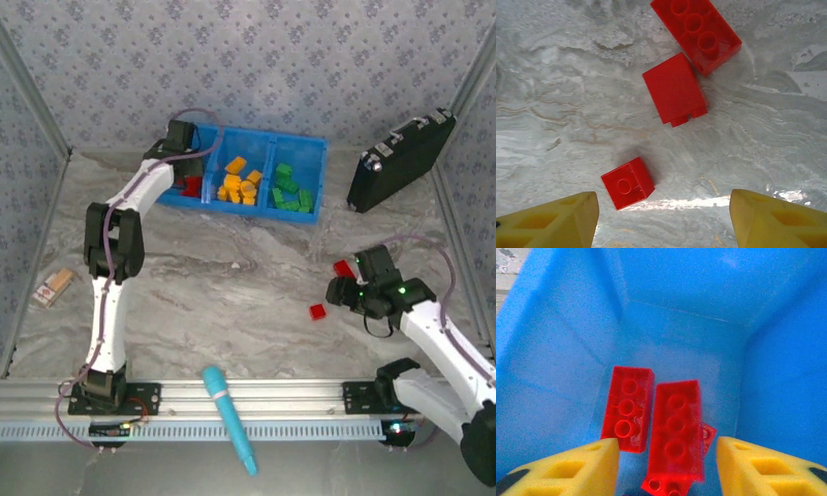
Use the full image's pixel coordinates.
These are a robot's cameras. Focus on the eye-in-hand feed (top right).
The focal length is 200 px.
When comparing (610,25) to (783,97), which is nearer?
(783,97)

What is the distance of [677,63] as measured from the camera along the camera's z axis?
0.13 m

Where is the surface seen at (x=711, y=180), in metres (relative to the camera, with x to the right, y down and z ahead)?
(0.040, 0.045, 0.162)

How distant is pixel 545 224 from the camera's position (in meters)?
0.07

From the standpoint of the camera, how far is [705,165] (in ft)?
0.54

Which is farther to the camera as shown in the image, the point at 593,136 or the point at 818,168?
the point at 593,136

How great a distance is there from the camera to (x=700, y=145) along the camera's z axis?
0.16 meters

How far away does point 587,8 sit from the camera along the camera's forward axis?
0.18 metres

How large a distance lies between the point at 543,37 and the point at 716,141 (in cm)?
19.8

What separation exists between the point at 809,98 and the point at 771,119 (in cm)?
2.7

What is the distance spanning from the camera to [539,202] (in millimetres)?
225

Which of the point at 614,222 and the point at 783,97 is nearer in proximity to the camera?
the point at 783,97

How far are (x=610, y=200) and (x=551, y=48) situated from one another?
163mm

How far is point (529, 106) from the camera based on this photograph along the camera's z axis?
218 mm

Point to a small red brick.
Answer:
[628, 183]

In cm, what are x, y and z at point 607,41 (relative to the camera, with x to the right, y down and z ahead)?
(-4.9, -7.4, 18.2)

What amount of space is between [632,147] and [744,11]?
0.14 m

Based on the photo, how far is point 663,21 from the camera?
0.459 feet
